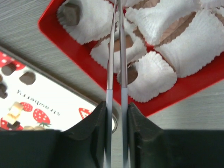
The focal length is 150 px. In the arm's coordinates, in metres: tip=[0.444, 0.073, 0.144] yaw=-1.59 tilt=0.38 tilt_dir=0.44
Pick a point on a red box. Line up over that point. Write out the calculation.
Red box: at (218, 70)
Where the gripper would land: (129, 63)
Error right in the picture ≈ 0.120 m
Error up in the picture ≈ 0.009 m (measured parallel to the ground, though from here the point appears below the landing spot)
Picture right, in the arm's axes = (cos(yaw), sin(yaw)) = (cos(-1.59), sin(-1.59)) = (-0.019, -1.000)
Picture up, in the arm's axes = (-sin(yaw), cos(yaw)) = (1.000, -0.019)
Move = error right * picture right + error up * picture up = 0.120 * (-0.019, -1.000) + 0.009 * (1.000, -0.019) = (0.007, -0.120) m
Target = tip + move = (0.444, 0.073) + (0.007, -0.120) = (0.451, -0.047) m
Distance to move = sqrt(0.007^2 + (-0.120)^2) = 0.120 m
Lined up before the move (within 0.02 m)? 0.120 >= 0.02, so no
